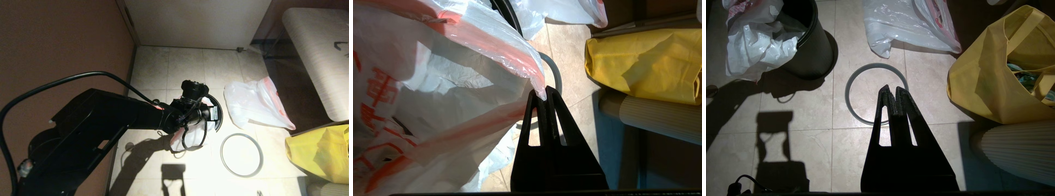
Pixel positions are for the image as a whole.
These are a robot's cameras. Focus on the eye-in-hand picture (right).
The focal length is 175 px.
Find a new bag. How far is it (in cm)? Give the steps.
Pixel: (896, 25)
Opposite edges: (865, 29), (953, 24)
Apparent size = sqrt((953 - 865)^2 + (29 - 24)^2) = 88 px
Real size ≈ 34.4 cm
Distance = focal length * real size / apparent size = 175 * 34.4 / 88 = 68.4 cm
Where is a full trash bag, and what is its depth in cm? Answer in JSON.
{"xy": [757, 46], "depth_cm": 42.0}
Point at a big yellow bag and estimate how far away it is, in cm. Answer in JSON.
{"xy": [992, 76], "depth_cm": 48.5}
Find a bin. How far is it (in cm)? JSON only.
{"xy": [814, 54], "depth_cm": 56.7}
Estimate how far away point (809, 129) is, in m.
0.67
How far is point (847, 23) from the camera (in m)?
0.76
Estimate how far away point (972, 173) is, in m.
0.61
